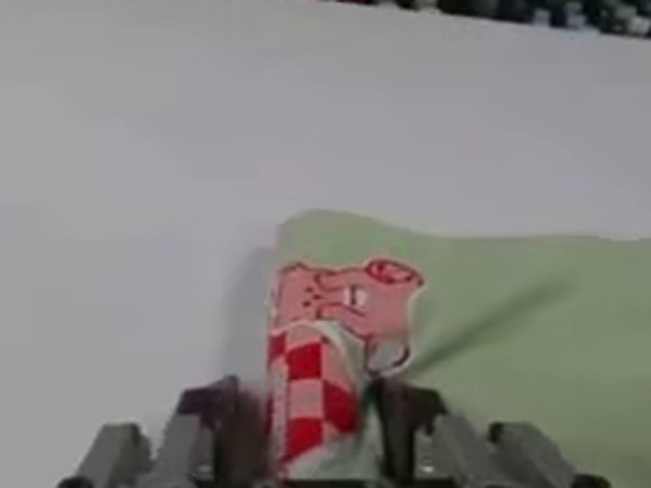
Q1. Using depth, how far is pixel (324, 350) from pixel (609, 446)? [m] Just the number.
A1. 0.090

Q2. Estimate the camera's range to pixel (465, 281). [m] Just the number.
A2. 0.282

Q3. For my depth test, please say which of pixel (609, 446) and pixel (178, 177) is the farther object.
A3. pixel (178, 177)

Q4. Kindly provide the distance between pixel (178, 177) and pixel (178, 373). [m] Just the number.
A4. 0.119

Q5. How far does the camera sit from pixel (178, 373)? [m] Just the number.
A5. 0.250

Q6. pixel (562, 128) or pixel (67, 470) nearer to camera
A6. pixel (67, 470)

